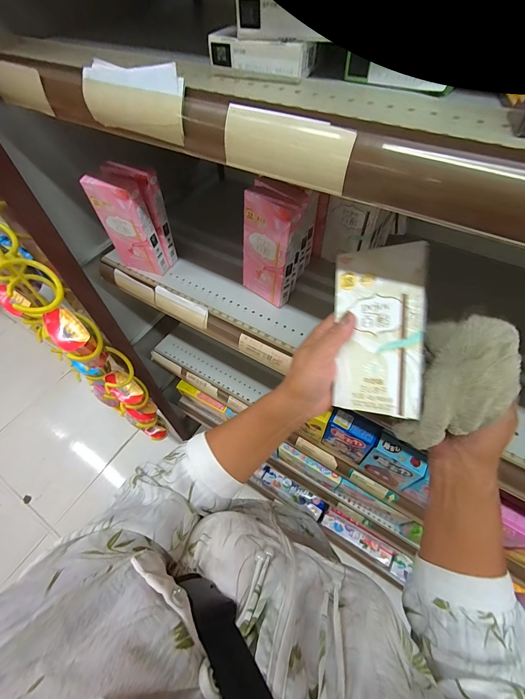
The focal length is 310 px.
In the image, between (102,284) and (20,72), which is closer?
(20,72)

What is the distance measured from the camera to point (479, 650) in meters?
0.279

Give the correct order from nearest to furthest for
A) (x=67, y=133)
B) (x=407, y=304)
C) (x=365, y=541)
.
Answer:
1. (x=407, y=304)
2. (x=67, y=133)
3. (x=365, y=541)

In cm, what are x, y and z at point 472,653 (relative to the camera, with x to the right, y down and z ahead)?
(19.3, 27.9, 28.1)

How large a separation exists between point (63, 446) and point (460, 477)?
1.744m

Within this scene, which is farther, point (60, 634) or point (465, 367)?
point (465, 367)

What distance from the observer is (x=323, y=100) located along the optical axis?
23.9 cm

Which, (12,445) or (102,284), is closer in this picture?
(102,284)

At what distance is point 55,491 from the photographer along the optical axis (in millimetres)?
1434

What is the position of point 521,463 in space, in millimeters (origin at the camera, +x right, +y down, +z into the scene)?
(308, 136, 365)

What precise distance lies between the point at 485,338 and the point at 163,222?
0.481m

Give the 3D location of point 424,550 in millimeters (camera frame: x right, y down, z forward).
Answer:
(175, 217, 330)

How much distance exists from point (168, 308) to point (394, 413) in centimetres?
40.7

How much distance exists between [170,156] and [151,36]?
222 mm

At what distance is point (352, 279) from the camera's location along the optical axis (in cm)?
31.5

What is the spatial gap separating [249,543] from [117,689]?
146 millimetres

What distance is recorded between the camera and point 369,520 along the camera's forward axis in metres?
0.858

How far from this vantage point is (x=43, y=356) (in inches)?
67.78

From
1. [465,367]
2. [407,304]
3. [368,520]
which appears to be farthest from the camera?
[368,520]

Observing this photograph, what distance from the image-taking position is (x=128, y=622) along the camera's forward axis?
0.183 metres

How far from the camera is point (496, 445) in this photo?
26.7 centimetres

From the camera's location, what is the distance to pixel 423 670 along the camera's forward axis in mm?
259

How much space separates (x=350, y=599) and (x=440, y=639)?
0.119 metres
